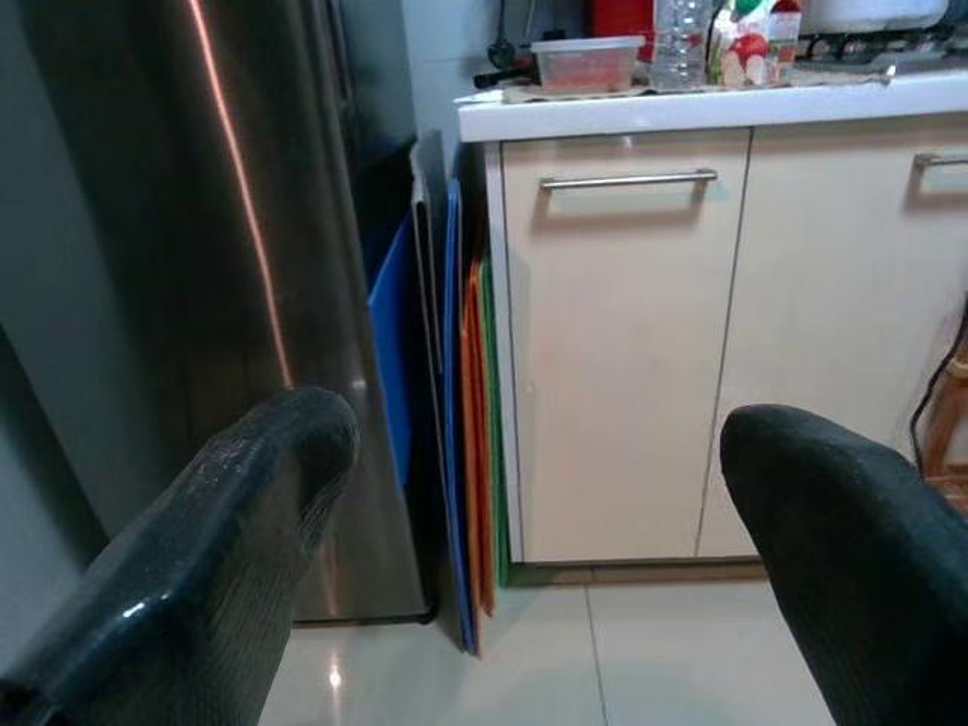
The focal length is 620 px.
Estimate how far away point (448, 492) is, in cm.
78.2
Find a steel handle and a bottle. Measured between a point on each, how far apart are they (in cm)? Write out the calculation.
Steel handle: pixel (704, 174), depth ≈ 69.9 cm
Bottle: pixel (687, 64), depth ≈ 70.3 cm
Offset across the image ≈ 13.0 cm
Depth offset = 70.3 - 69.9 = 0.4 cm
Total distance = sqrt(offset across the image^2 + depth offset^2) = sqrt(13.0^2 + 0.4^2) = 13.0 cm
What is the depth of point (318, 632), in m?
1.035
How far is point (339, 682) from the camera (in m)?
0.943
